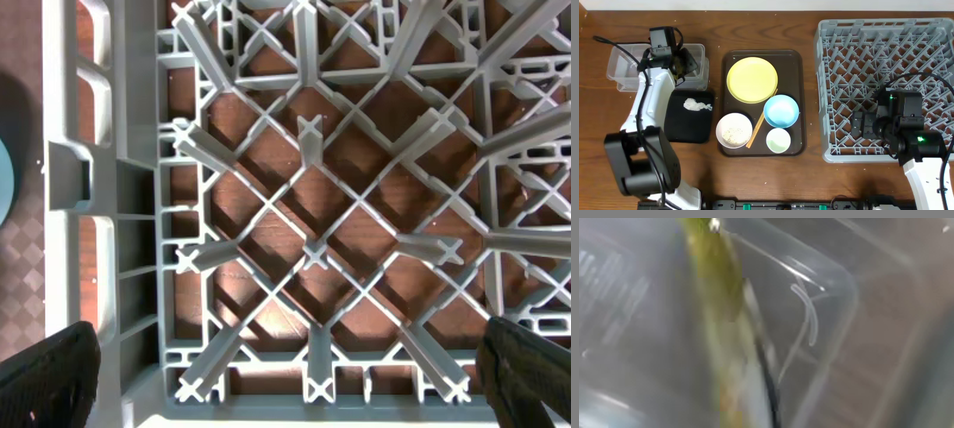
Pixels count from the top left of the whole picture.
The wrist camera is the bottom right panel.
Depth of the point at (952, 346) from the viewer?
251 millimetres
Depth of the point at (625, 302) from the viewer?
208 millimetres
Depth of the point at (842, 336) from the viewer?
237 millimetres
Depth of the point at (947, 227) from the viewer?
255 millimetres
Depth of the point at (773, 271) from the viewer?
228 millimetres
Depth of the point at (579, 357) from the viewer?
202 millimetres
